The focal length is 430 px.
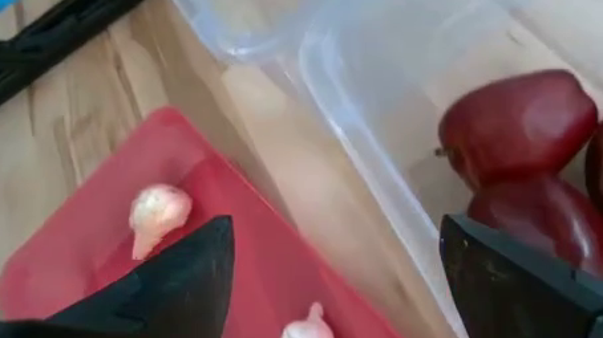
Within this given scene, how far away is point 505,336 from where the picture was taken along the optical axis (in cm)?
7.9

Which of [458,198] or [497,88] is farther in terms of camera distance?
[458,198]

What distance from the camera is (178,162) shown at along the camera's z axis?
370 millimetres

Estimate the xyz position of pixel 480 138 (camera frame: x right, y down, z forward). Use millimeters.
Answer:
(98, -17, 235)

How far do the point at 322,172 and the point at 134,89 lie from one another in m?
0.240

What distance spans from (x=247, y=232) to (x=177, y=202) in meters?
0.060

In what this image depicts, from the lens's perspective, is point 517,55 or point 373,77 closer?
point 517,55

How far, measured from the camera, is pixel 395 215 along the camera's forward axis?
0.300 metres

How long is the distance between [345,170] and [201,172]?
0.130 metres

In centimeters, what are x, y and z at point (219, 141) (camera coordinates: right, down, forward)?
(-7.2, -2.5, 38.3)

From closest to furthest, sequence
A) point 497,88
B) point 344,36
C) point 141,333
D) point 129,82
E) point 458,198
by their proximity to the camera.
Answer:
point 141,333 < point 497,88 < point 458,198 < point 344,36 < point 129,82

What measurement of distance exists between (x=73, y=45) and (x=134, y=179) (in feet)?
0.865

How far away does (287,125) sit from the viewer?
0.364m

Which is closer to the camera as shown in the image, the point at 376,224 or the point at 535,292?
the point at 535,292

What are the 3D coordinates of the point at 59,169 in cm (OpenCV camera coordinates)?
(-25.0, 0.0, 44.5)

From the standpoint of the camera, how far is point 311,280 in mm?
304

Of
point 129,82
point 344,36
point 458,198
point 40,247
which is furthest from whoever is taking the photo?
point 129,82

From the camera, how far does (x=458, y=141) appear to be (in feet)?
0.801

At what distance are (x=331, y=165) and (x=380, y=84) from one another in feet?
0.255

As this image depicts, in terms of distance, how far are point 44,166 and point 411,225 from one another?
0.385 metres

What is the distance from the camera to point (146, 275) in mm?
73

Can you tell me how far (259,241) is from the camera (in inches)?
12.98

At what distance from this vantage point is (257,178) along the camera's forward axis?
13.94 inches
